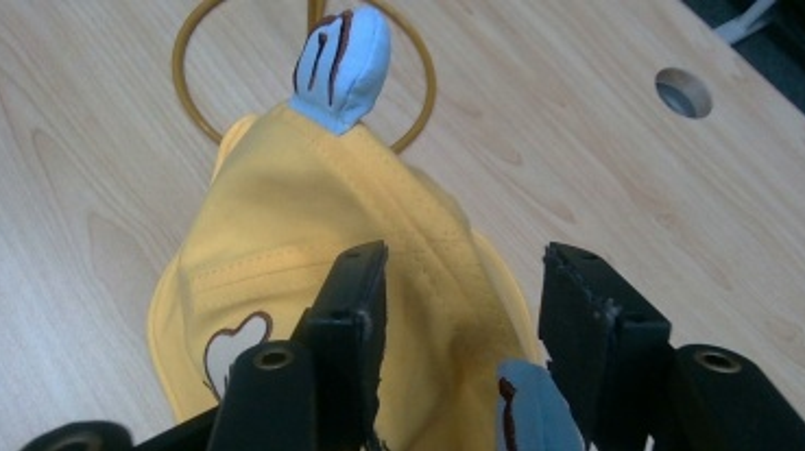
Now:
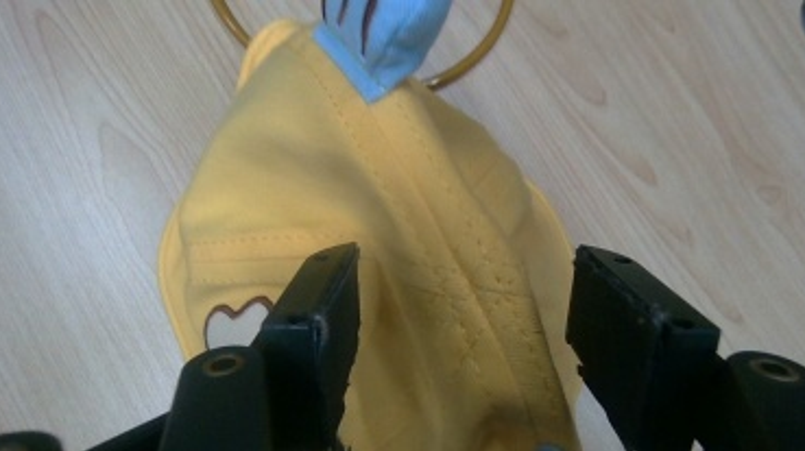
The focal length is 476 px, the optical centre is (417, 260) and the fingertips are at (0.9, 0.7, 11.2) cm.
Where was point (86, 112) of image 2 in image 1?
[76, 206]
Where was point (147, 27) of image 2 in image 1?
[131, 134]
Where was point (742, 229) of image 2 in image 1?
[651, 250]
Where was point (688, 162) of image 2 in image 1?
[596, 202]
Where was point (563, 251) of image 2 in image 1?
[508, 282]
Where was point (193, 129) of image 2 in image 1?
[174, 212]
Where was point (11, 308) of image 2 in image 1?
out of view
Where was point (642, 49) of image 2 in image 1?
[543, 120]
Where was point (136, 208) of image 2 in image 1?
[122, 282]
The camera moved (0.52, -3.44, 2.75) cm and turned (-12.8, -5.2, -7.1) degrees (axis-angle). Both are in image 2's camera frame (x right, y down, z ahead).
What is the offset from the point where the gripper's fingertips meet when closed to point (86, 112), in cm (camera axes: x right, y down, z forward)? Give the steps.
Same point in image 1: (76, 206)
Lens distortion: small
Without the rotation = (76, 206) rotated by (12.8, 5.2, 7.1) degrees = (135, 60)
Parallax in y = 60 - 112 = -52 px
Pixels from centre = 60 - 260 = -200 px
Depth = (focal length · move down - pixels from centre · move ahead) / parallax = (476 · (-3.44) - (-200) · 2.75) / (-52) = (-1637.44 - (-550)) / (-52) = -1087.44 / (-52) = 20.9 cm
Right of the camera ≈ -14.7 cm
Down from the camera ≈ -6.6 cm
From the fingertips = (right, down, depth) - fingertips = (-14.7, -6.6, 20.9) - (0.9, 0.7, 11.2) = (-15.6, -7.3, 9.7) cm
Between the fingers? no
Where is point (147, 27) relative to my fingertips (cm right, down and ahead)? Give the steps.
Same point in image 1: (131, 134)
Lens distortion: small
Without the rotation = (131, 134) rotated by (12.8, 5.2, 7.1) degrees = (188, -14)
Parallax in x = 188 - 147 = 41 px
Pixels from centre = 188 - 417 = -229 px
Depth = (focal length · move right - pixels from centre · move ahead) / parallax = (476 · 0.52 - (-229) · 2.75) / 41 = (247.52 - (-629.75)) / 41 = 877.27 / 41 = 21.4 cm
Right of the camera ≈ -12.3 cm
Down from the camera ≈ -10.6 cm
From the fingertips = (right, down, depth) - fingertips = (-12.3, -10.6, 21.4) - (0.9, 0.7, 11.2) = (-13.2, -11.3, 10.2) cm
Between the fingers? no
